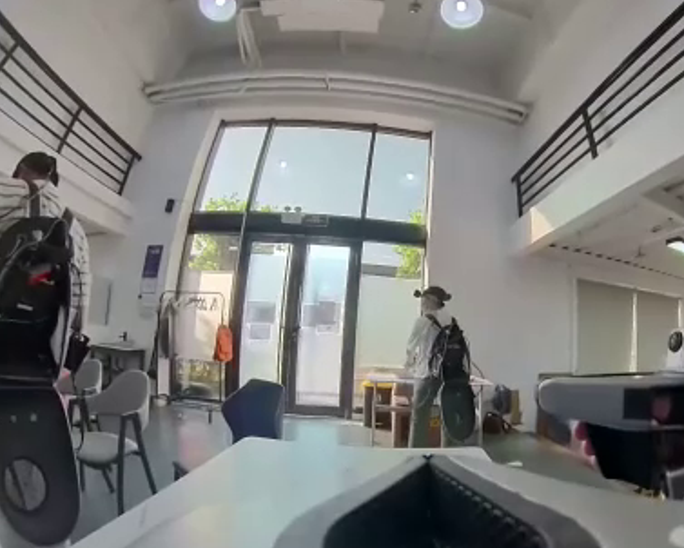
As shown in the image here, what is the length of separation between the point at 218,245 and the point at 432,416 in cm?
372.9

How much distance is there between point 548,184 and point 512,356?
2440mm

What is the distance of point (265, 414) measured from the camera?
132.7 cm

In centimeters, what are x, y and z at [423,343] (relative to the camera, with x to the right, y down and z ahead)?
(60.3, 52.6, 196.4)

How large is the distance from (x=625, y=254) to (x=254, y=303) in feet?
19.120

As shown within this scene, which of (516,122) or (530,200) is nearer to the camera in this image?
(530,200)

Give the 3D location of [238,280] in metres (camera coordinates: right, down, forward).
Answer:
(-1.450, 0.066, 3.989)

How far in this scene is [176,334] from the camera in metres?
3.818

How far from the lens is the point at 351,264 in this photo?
3942 millimetres

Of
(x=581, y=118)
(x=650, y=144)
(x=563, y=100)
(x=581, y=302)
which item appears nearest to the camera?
(x=650, y=144)

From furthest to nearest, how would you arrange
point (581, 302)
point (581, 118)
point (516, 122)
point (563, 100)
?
point (516, 122), point (581, 302), point (563, 100), point (581, 118)

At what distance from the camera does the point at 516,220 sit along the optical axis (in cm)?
359.0

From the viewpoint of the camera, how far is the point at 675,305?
298.2cm

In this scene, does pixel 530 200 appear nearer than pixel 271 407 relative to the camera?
No

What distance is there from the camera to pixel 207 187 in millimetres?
4474

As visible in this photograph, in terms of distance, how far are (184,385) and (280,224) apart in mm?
2687

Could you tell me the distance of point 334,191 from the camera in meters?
4.237

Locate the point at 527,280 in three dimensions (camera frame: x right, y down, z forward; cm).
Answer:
(265.2, 1.1, 339.4)

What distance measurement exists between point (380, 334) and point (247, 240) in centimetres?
232.9

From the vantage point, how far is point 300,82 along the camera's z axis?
13.477ft

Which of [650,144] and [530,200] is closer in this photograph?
[650,144]

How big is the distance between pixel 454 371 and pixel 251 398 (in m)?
1.391

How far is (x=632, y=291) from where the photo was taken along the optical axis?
3.195m
